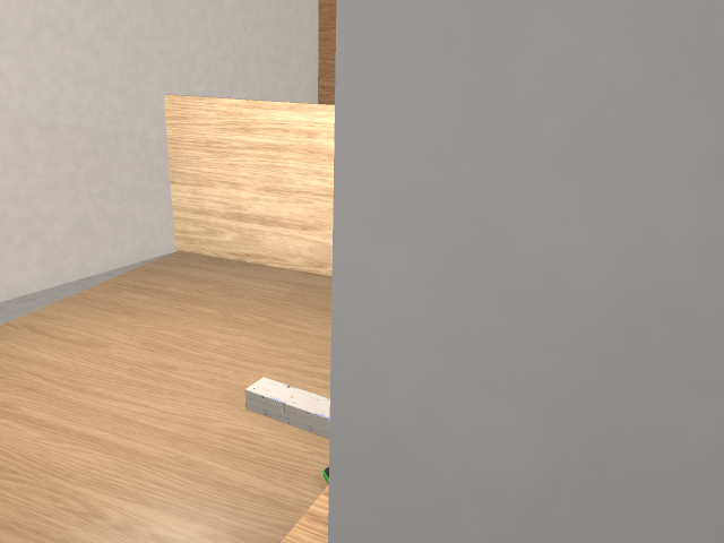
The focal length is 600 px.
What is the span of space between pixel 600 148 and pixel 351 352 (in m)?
0.136

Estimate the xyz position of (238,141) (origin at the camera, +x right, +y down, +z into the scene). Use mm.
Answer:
(-314, -328, 1515)

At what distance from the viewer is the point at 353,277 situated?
257 mm

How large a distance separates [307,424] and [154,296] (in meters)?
0.640

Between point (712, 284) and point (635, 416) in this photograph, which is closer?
point (712, 284)

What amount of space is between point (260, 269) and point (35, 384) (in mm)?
660

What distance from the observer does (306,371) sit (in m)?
1.063

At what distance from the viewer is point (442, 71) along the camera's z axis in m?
0.230

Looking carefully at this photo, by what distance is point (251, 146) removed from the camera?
150.5 cm

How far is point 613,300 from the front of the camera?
265 millimetres

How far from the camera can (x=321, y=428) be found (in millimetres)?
876

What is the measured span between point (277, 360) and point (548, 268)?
2.912 ft

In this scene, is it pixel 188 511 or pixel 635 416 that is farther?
pixel 188 511

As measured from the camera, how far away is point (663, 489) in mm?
302

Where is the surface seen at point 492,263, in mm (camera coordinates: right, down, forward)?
(56, -4, 257)

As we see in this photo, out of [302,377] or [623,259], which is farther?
[302,377]

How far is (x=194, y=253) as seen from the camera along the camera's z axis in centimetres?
166.7
